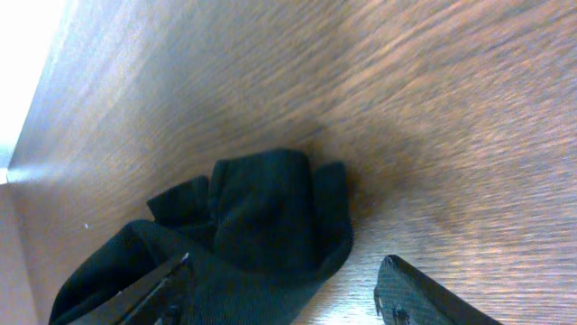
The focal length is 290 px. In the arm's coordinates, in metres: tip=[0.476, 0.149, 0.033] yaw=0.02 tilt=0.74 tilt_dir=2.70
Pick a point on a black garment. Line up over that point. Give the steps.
Black garment: at (259, 225)
Going straight down, the gripper lands at: (339, 237)
Gap right in the image ≈ -0.035 m
Gap up in the image ≈ 0.001 m
Image right, in the arm's axes = (cos(yaw), sin(yaw)) = (cos(0.02), sin(0.02)) = (1.000, 0.020)
Image up, in the arm's axes = (-sin(yaw), cos(yaw)) = (-0.020, 1.000)
Move = gap right × image right + gap up × image up = -0.035 × (1.000, 0.020) + 0.001 × (-0.020, 1.000) = (-0.035, 0.000) m
Target = tip + move = (0.476, 0.149) + (-0.035, 0.000) = (0.441, 0.149) m
Length of the move = √((-0.035)² + 0.000²) = 0.035 m
Already lined up (within 0.02 m)? 0.035 ≥ 0.02, so no
